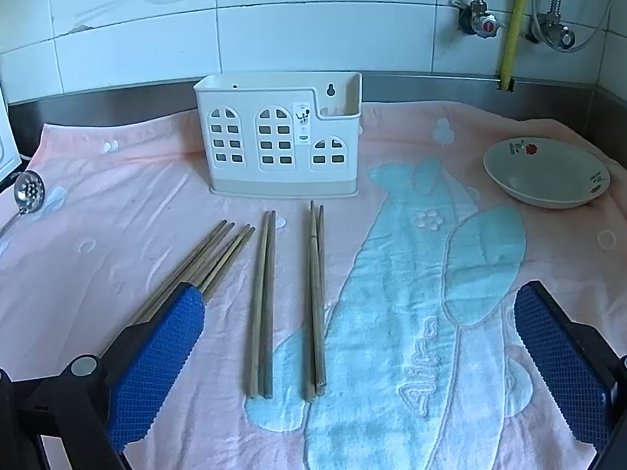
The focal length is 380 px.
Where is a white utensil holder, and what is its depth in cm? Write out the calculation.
Location: (282, 135)
Endpoints: (202, 135), (358, 135)
Apparent size = 358 - 202 = 156 px
True size ≈ 18.9 cm
Distance from the camera = focal length × true size / apparent size = 380 × 18.9 / 156 = 46.0 cm
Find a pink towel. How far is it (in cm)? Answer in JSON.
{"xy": [466, 461], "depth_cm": 19.6}
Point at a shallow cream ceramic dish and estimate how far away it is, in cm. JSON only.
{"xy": [548, 174], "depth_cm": 50.6}
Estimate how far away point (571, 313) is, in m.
0.298
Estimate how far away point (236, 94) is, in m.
0.407
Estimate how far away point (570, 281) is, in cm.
33.6
